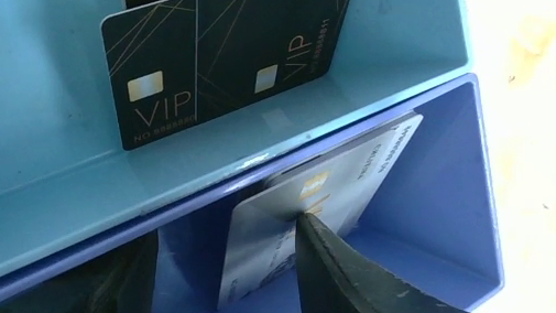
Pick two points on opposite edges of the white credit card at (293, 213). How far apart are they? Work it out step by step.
Actual span ≈ 6.6 cm
Edge pixels: (224, 259), (407, 140)
Span in pixels = √((407 - 224)² + (259 - 140)²) = 218 px
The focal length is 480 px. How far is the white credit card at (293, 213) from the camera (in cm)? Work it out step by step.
Distance from the camera = focal length × actual span / span in pixels = 480 × 6.6 / 218 = 14.5 cm
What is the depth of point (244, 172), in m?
0.113
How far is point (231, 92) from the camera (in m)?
0.166
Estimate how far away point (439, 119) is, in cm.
15.0
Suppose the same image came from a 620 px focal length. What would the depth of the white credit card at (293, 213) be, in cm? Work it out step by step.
Distance from the camera = focal length × actual span / span in pixels = 620 × 6.6 / 218 = 18.8 cm
